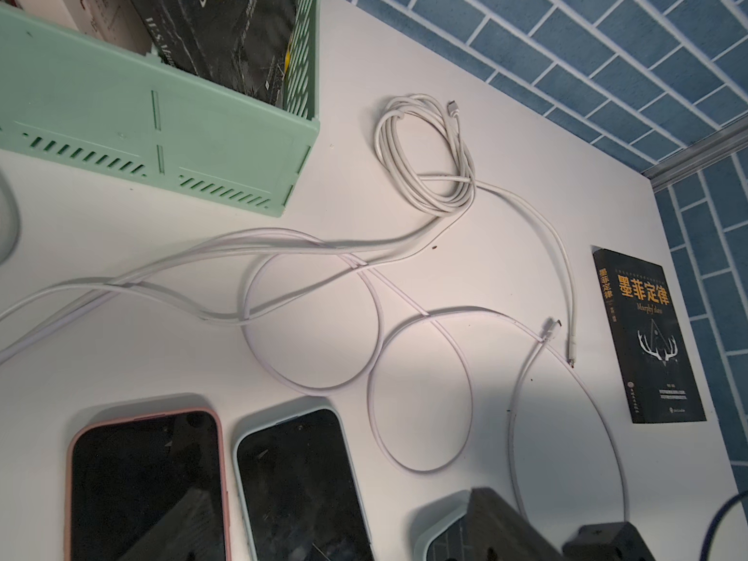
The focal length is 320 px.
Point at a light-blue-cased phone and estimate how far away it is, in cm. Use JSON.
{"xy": [303, 491], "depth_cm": 20.2}
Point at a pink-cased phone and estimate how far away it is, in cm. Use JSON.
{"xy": [147, 497], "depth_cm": 17.0}
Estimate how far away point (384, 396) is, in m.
0.250
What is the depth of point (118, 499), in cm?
16.5
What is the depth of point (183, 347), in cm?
20.2
